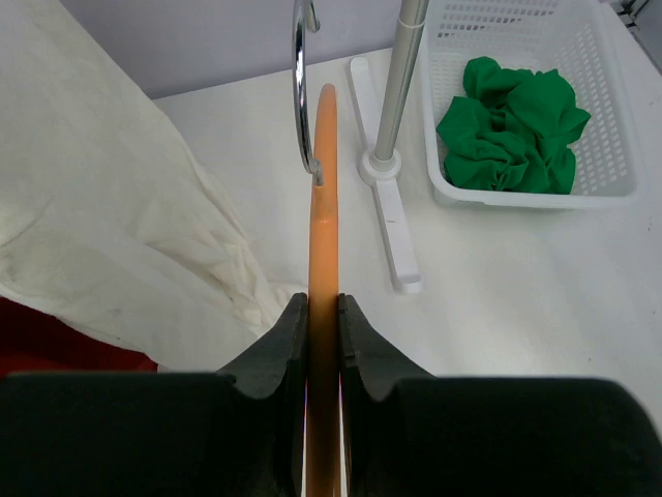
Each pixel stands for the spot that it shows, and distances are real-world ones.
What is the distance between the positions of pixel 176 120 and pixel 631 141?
61.1cm

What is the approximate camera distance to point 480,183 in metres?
0.498

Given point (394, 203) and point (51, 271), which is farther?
point (394, 203)

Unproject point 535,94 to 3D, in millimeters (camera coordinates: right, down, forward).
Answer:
(247, -192, 486)

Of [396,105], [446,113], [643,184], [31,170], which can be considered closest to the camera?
[31,170]

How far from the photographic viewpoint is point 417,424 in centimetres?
3.7

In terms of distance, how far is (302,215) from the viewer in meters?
0.551

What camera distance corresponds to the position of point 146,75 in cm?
56.6

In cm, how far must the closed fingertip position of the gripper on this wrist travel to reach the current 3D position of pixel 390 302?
37.7

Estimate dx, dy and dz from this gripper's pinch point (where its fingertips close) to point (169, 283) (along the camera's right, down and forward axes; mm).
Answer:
(-86, -3, 66)

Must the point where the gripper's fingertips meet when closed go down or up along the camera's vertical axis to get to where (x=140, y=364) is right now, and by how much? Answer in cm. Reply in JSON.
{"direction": "down", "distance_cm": 7.0}

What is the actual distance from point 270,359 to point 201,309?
17.0 centimetres

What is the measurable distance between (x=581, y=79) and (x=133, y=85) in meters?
0.598

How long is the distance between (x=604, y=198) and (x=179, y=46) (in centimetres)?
57.1

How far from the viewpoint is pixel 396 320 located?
508 mm

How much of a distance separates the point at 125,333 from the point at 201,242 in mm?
249

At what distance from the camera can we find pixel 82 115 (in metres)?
0.258

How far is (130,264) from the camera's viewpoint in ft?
0.570

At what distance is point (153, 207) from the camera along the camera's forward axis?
0.303 m

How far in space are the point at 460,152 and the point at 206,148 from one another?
0.351 m

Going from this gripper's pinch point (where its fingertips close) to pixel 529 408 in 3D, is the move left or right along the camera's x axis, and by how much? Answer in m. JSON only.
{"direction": "right", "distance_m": 0.018}

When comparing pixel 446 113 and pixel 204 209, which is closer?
pixel 204 209

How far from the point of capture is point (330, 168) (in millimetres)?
179

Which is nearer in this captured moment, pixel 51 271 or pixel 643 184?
pixel 51 271

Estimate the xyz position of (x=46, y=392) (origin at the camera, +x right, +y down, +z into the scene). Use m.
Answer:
(-0.024, 0.012, 0.033)

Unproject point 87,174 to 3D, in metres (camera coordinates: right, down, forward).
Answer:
(-0.139, -0.044, 0.226)

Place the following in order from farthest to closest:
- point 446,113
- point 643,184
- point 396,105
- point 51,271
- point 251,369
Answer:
point 446,113, point 643,184, point 396,105, point 51,271, point 251,369
